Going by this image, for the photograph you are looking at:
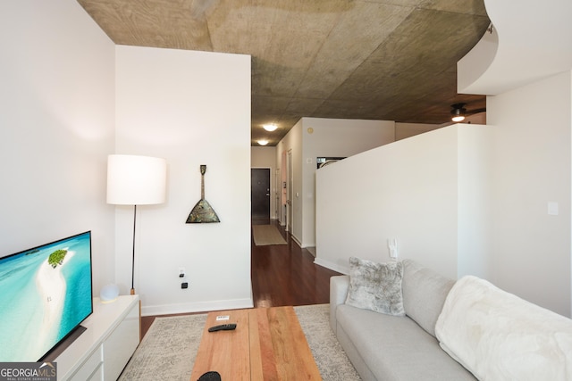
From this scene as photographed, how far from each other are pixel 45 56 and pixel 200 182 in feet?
4.80

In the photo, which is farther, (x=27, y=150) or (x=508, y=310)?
(x=27, y=150)

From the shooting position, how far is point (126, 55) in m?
2.49

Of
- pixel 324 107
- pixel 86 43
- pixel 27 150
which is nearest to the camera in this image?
pixel 27 150

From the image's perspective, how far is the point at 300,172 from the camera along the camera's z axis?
17.6ft

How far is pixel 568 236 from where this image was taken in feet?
6.53

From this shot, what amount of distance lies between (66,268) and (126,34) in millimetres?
2121

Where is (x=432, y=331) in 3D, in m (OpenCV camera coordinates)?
(0.93, 0.90, 1.56)

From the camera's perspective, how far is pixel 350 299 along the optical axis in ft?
6.38

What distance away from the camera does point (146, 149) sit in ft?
8.32

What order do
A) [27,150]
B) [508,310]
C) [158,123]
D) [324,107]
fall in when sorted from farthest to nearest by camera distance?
[324,107], [158,123], [27,150], [508,310]

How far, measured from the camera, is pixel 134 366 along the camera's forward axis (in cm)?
181

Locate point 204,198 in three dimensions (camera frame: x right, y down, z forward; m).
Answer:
(-0.88, 0.09, 2.64)

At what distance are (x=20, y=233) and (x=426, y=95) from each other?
16.1 feet

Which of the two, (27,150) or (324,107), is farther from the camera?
(324,107)

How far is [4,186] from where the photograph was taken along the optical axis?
1.32 meters

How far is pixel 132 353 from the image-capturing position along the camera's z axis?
6.14 ft

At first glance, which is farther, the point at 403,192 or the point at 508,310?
the point at 403,192

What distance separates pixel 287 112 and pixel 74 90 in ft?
11.7

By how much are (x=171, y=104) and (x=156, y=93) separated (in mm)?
178

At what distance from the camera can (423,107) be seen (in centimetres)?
461

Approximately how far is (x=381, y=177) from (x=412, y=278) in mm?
1521

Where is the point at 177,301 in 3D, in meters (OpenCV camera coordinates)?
(-1.16, 1.19, 2.62)
